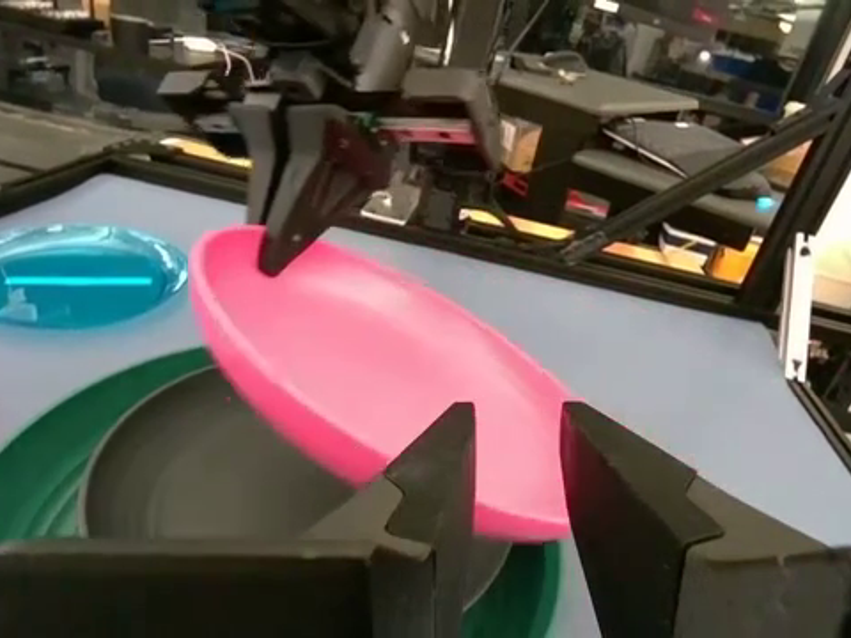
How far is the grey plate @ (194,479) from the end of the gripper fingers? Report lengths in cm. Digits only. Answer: 21.4
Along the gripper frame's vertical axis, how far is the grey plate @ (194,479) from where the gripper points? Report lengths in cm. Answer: down: 10.4
